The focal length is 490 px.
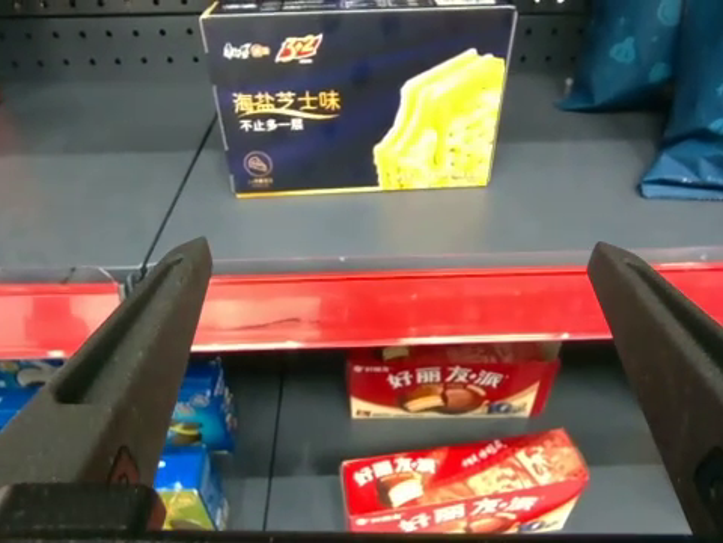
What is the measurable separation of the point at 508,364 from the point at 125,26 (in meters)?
0.60

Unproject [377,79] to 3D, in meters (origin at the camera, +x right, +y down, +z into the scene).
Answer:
(0.010, -0.121, 0.309)

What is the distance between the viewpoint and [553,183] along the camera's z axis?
1.137 feet

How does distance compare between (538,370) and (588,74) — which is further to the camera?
(538,370)

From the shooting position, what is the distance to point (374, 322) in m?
0.29

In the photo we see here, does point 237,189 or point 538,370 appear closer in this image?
point 237,189

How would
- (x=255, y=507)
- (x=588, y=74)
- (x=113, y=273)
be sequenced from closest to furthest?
(x=113, y=273) < (x=588, y=74) < (x=255, y=507)

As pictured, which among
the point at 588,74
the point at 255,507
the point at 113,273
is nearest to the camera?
the point at 113,273

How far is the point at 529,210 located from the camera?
0.32 metres

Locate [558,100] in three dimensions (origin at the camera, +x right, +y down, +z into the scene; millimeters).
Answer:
(186, -162, 458)

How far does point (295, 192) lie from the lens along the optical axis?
0.35 meters

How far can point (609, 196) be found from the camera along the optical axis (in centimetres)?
33.0

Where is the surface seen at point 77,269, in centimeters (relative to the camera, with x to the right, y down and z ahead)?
(-16.3, -0.1, 28.3)

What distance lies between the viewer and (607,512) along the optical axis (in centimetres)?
61.1

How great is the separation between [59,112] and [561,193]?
1.478ft

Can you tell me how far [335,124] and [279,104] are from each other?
0.124ft

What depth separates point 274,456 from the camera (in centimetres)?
67.8

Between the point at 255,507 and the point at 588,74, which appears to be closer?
the point at 588,74

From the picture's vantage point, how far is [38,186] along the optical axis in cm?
35.6

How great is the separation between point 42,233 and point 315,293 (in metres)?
0.18

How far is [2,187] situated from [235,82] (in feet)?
0.65

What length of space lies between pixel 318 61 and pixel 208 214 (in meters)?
0.12

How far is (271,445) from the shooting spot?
2.258 feet
